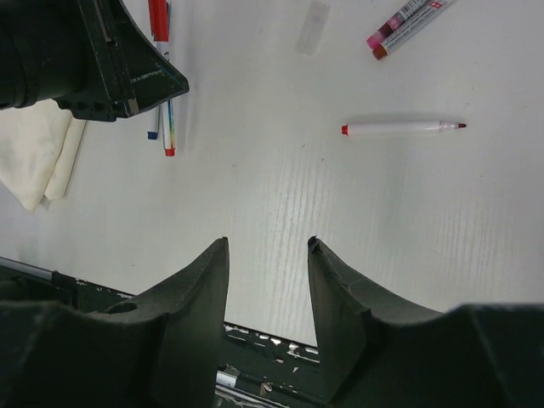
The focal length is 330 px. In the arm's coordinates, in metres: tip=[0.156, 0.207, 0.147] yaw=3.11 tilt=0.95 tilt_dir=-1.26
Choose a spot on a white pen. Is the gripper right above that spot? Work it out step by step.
White pen: at (426, 127)
Spot straight below the gripper: (339, 223)
Offset right in the image ~ 0.065 m
Offset up in the image ~ 0.073 m
Image right, in the arm's axes = (cos(yaw), sin(yaw)) = (cos(3.11), sin(3.11)) = (-1.000, 0.032)
Image up, in the arm's axes = (-sin(yaw), cos(yaw)) = (-0.032, -1.000)
Move = offset right * image right + offset up * image up = 0.065 * (-1.000, 0.032) + 0.073 * (-0.032, -1.000) = (-0.067, -0.071) m
New position = tip + move = (0.156, 0.207) + (-0.067, -0.071) = (0.089, 0.136) m
Distance to move = sqrt((-0.067)**2 + (-0.071)**2) = 0.098 m
Lined up (within 0.02 m)? 0.098 >= 0.02, so no
